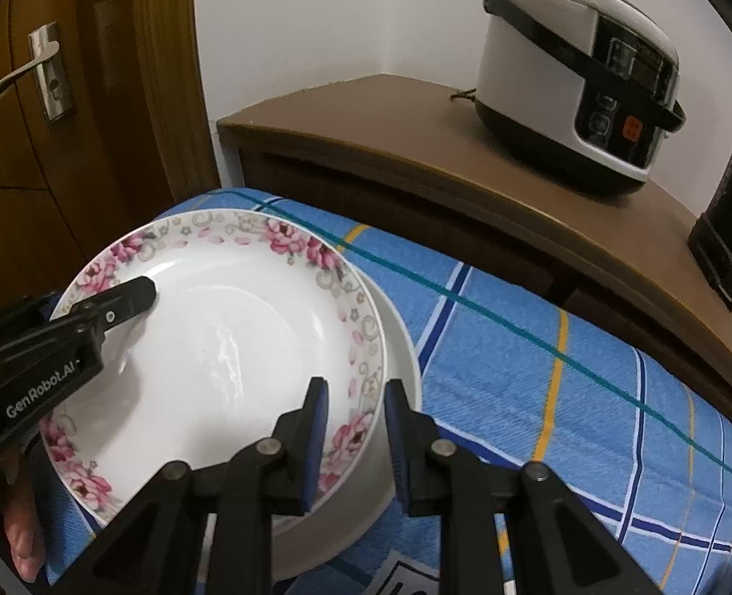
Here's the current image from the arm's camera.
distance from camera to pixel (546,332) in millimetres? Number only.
174
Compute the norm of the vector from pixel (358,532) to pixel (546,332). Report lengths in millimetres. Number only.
156
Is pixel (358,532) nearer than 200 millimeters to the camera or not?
yes
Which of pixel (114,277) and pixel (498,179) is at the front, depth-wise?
pixel (114,277)
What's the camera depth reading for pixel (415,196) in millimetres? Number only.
238
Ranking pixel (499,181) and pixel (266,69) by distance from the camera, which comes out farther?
pixel (266,69)
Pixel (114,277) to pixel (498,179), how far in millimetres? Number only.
268
